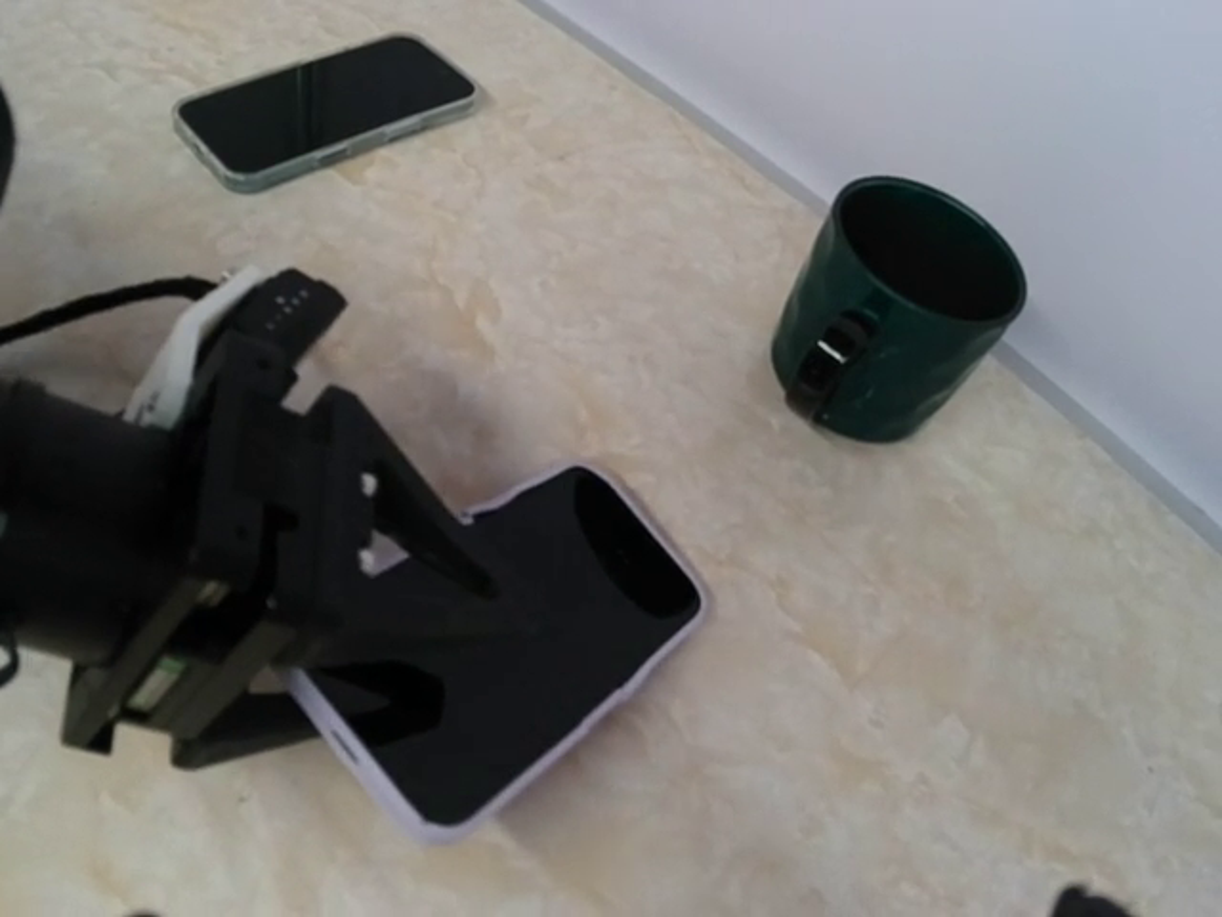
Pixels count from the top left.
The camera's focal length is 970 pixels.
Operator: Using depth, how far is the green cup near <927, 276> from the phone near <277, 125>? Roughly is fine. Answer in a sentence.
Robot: In the real scene, the green cup near <927, 276> and the phone near <277, 125> are separated by 12 inches, point to point.
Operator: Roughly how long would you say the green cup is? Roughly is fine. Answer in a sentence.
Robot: Based on the photo, the length of the green cup is estimated at 5 inches.
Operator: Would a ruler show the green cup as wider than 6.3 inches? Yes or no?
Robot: no
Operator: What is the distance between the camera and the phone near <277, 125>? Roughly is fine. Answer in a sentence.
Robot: The phone near <277, 125> lies at roughly 18 inches from the camera.
